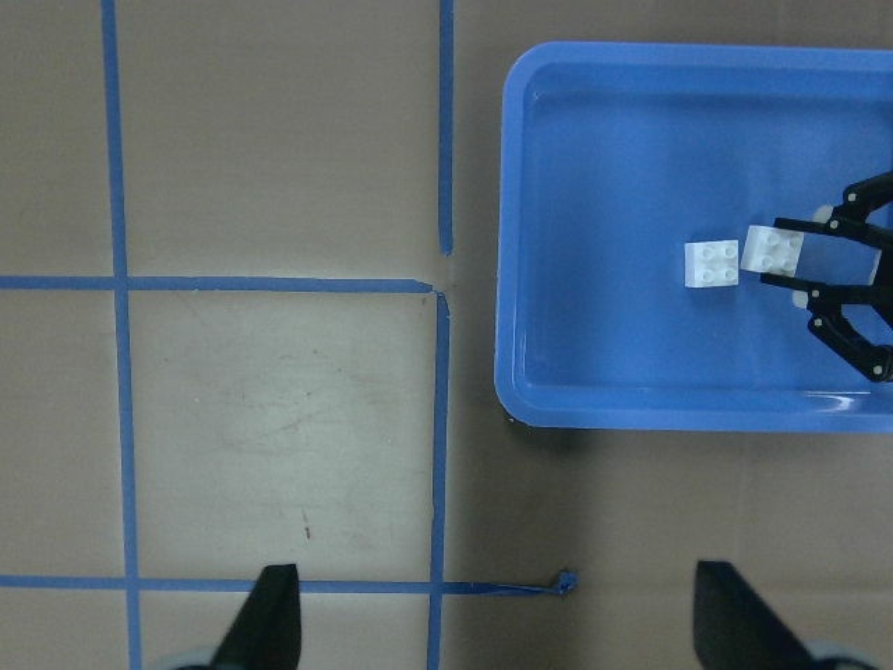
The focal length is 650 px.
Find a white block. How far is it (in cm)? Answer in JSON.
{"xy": [712, 261], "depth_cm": 46.6}
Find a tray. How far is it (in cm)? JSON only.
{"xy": [643, 150], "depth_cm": 47.5}
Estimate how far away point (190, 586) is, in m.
0.515
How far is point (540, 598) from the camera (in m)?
0.520
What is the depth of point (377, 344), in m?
0.492
